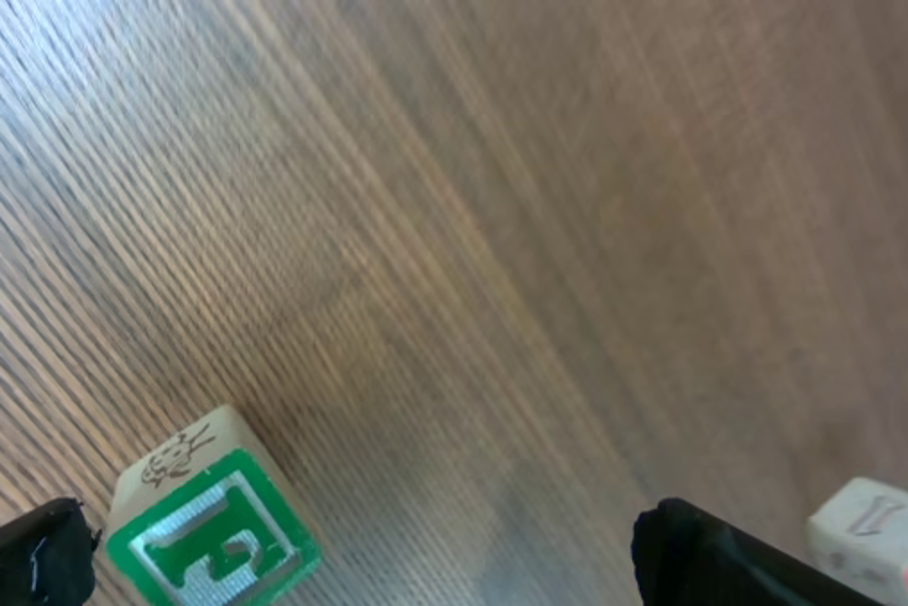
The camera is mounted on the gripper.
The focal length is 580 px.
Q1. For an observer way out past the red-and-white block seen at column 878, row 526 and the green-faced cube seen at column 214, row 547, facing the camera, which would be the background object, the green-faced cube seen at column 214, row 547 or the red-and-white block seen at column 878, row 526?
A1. the green-faced cube

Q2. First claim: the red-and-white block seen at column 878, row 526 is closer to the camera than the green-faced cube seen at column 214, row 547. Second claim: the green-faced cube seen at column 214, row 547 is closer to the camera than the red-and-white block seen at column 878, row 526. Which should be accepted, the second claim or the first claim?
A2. the second claim

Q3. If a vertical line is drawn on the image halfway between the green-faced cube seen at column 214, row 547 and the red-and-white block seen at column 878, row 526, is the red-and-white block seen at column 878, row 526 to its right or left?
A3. right

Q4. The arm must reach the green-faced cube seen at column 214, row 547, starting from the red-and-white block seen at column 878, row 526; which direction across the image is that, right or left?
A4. left

